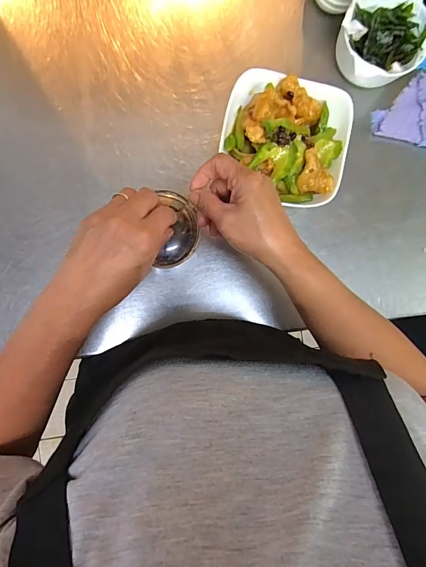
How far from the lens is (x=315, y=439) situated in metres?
0.185

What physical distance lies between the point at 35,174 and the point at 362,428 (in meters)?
0.431

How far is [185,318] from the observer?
444mm

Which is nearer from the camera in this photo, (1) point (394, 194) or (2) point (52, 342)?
(2) point (52, 342)

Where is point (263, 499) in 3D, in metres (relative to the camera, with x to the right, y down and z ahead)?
(0.024, 0.106, 0.164)

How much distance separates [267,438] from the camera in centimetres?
18.6

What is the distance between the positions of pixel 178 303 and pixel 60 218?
184mm

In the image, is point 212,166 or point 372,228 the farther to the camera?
point 372,228

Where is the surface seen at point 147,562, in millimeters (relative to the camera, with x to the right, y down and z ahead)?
(-28, 119, 138)

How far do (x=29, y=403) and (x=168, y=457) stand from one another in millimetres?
172

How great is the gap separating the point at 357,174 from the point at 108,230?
13.89 inches

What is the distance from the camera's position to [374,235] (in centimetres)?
47.8

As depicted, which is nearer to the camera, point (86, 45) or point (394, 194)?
point (86, 45)

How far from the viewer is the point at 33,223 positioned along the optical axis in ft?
1.352

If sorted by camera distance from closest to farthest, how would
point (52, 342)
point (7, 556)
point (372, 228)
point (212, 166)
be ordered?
point (7, 556) → point (52, 342) → point (212, 166) → point (372, 228)

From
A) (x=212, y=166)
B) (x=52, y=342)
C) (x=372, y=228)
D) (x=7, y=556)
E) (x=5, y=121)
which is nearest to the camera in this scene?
(x=7, y=556)

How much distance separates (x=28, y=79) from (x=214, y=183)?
28.4 cm

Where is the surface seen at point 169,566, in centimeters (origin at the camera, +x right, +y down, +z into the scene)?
(-1.9, 12.1, 13.9)

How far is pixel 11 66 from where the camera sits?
1.371 feet

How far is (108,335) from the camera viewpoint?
41.6cm

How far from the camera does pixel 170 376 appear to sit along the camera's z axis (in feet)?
0.665

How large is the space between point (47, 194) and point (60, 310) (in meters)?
0.207

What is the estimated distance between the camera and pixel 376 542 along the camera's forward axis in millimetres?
153
